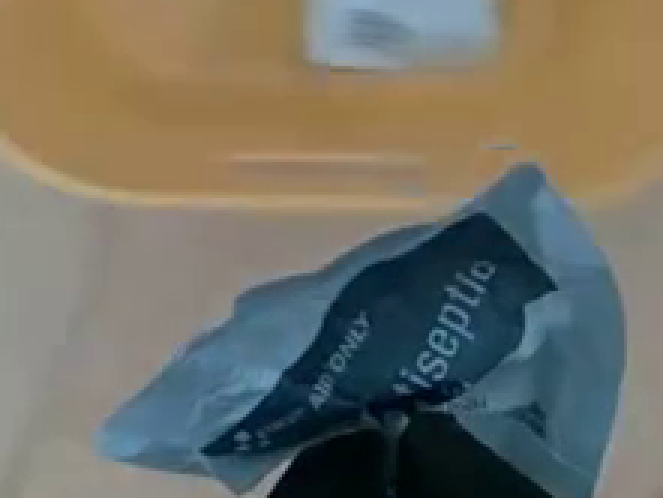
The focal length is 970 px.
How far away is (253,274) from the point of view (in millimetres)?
256

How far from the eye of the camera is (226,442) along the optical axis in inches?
3.98

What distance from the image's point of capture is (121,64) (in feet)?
0.758

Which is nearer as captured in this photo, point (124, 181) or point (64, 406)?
point (124, 181)

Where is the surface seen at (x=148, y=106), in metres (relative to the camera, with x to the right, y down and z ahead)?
(-0.043, -0.033, 0.225)

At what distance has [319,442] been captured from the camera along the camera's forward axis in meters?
0.094

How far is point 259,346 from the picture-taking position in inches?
3.97

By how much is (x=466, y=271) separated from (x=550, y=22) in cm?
15.3

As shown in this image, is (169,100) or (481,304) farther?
(169,100)

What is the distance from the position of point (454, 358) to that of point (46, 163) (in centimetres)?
9.6

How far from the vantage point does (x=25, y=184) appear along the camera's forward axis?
24.5cm

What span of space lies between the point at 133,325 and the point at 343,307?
166 mm

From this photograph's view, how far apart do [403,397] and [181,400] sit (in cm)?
2.3

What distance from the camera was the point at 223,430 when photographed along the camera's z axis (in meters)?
0.101

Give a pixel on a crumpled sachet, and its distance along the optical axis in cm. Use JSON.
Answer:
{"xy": [391, 343], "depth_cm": 10.1}

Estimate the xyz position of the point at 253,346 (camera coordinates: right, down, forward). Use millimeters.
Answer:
(-8, 10, 101)

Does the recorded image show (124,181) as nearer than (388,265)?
No

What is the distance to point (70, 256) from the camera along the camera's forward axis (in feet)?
0.822
